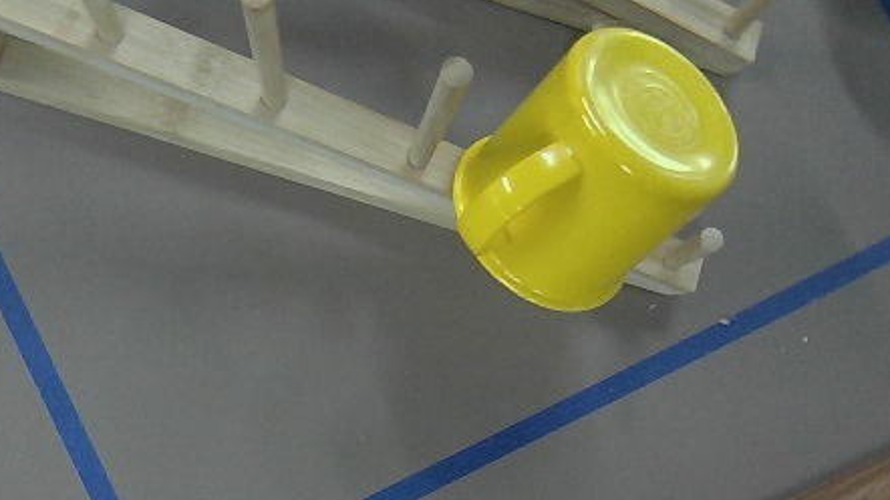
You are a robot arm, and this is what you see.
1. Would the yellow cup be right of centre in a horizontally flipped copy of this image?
No
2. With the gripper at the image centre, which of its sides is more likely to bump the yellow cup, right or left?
Right
